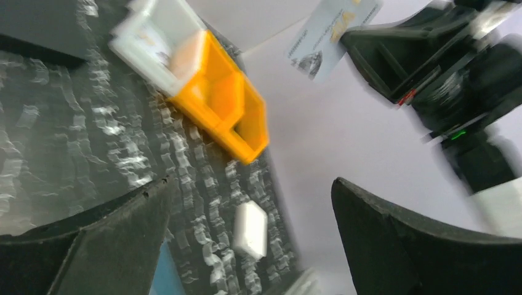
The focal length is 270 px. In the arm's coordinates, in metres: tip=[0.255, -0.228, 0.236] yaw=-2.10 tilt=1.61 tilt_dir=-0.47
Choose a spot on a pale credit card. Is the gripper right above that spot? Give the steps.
Pale credit card: pixel (316, 51)
Where the gripper would land: (33, 258)
Gap right in the picture ≈ 0.024 m
Gap up in the picture ≈ 0.145 m
Picture right, in the arm's axes = (cos(yaw), sin(yaw)) = (cos(-2.10), sin(-2.10)) = (-0.505, -0.863)
Picture up, in the arm's axes = (-sin(yaw), cos(yaw)) = (0.863, -0.505)
Move = gap right × picture right + gap up × picture up = 0.024 × (-0.505, -0.863) + 0.145 × (0.863, -0.505) = (0.113, -0.094) m
Target = tip + move = (0.255, -0.228) + (0.113, -0.094) = (0.368, -0.322) m
Length of the move = √(0.113² + (-0.094)²) = 0.147 m
Lined up (within 0.02 m)? 0.147 ≥ 0.02, so no
